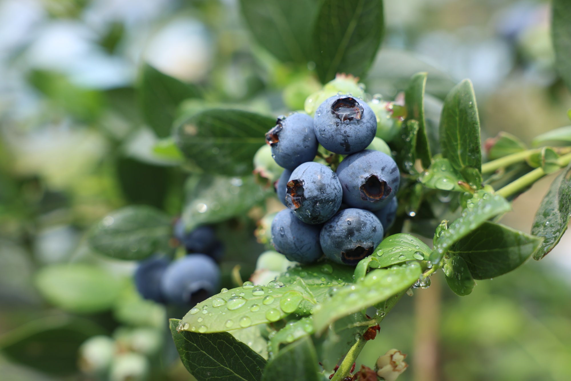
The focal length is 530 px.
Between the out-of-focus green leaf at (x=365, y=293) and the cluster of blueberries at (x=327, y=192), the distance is 3.0 cm.
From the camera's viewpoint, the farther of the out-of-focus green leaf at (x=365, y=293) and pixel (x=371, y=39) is pixel (x=371, y=39).
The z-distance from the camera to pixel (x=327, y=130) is 13.3 cm.
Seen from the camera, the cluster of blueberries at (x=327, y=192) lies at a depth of 12.8 cm.
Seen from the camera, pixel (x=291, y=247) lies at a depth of 13.6 cm.
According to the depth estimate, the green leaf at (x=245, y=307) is 12.0 cm from the camera.
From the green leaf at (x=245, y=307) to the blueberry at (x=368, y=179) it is 4.3 cm.
